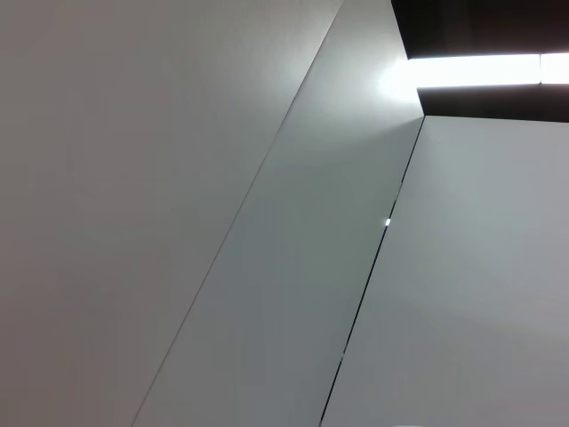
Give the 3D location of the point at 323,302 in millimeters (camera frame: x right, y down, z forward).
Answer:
(69, 134, 835)

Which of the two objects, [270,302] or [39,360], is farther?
[270,302]

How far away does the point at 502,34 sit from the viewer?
119.49 inches

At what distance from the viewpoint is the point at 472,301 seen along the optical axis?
2.906 ft

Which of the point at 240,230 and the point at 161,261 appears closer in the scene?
the point at 161,261

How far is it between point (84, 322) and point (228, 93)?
0.286 metres

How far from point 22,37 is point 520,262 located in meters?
0.792

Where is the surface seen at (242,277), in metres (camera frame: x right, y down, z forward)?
(-0.044, 0.075, 0.652)

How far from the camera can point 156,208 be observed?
52.6 centimetres

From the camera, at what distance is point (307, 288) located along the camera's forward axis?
79.1cm

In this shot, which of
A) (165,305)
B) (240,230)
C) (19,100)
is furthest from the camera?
(240,230)

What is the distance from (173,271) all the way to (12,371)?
17.6 cm

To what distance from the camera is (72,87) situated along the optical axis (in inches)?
17.31

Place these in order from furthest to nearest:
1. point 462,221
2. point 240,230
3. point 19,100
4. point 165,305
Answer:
point 462,221 → point 240,230 → point 165,305 → point 19,100

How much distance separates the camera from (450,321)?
34.58 inches

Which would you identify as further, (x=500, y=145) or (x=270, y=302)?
(x=500, y=145)

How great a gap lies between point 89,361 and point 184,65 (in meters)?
0.293

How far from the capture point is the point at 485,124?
1.085 metres

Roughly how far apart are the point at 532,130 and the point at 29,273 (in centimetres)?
93.8

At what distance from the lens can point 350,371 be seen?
886 millimetres

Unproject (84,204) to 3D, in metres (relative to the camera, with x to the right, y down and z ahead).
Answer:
(-0.163, -0.010, 0.458)

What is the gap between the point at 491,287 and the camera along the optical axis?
88.8cm

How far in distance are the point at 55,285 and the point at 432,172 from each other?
79.7 cm
